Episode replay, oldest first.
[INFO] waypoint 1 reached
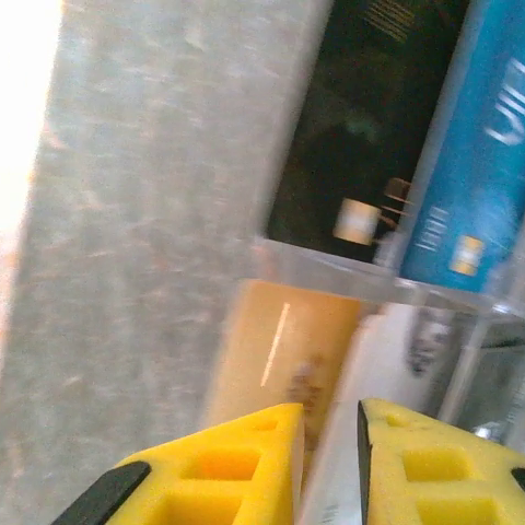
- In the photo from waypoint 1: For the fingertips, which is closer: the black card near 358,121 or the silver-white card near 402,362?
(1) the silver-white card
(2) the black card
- 1
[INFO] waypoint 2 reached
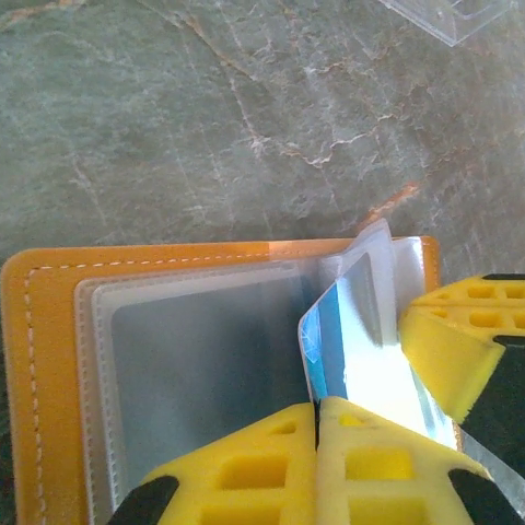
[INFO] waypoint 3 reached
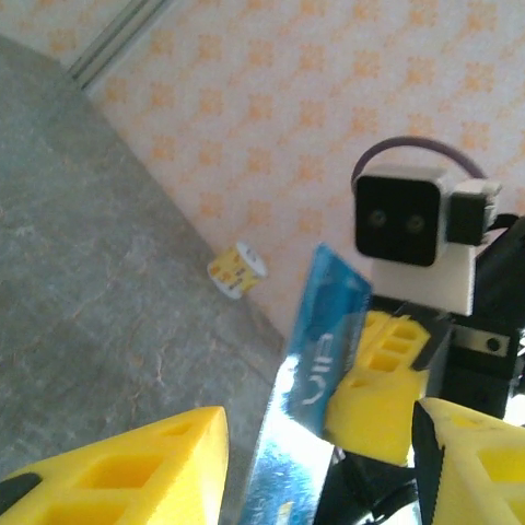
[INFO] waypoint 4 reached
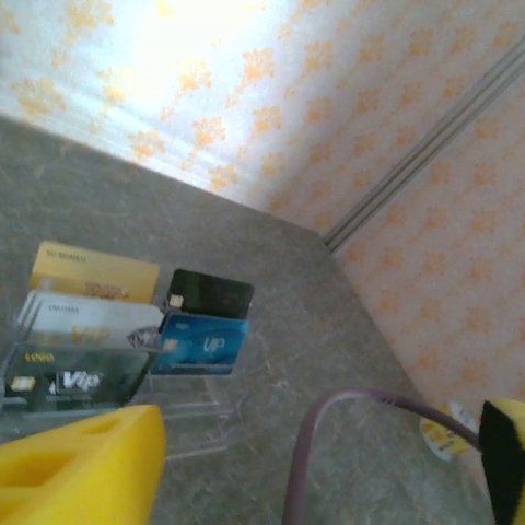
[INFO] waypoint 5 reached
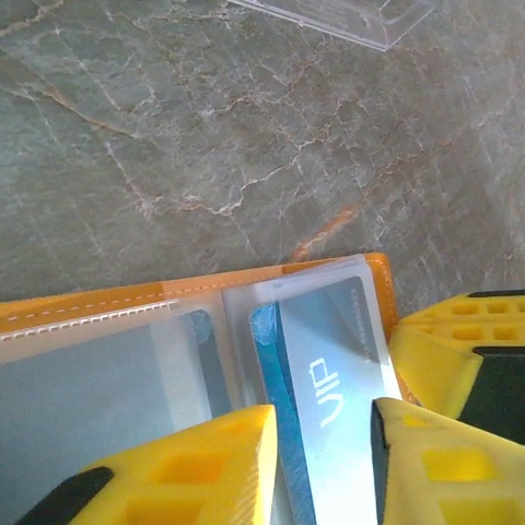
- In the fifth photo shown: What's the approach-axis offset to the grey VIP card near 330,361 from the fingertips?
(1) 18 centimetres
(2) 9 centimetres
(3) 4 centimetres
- 3
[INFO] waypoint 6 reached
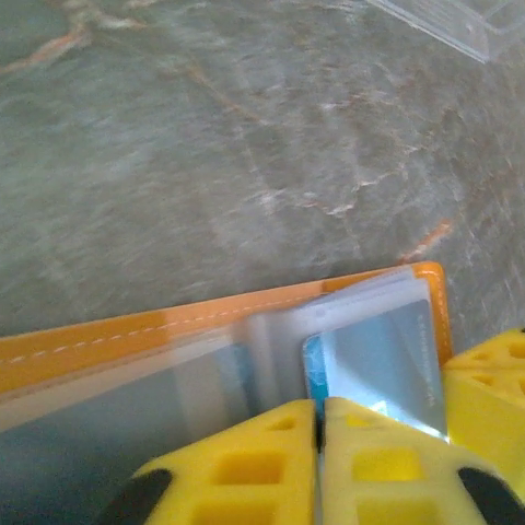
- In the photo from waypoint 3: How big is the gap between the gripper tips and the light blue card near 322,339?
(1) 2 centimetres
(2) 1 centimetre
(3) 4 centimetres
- 3
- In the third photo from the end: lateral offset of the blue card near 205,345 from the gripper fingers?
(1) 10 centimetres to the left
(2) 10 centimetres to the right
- 1
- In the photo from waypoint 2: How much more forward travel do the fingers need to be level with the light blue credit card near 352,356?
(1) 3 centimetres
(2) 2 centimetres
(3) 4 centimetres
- 3
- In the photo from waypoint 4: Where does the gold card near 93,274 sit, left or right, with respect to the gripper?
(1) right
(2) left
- 2
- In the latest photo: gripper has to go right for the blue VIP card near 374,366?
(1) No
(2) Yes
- 2
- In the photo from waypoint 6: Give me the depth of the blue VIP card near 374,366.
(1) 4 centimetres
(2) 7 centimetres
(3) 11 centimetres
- 3
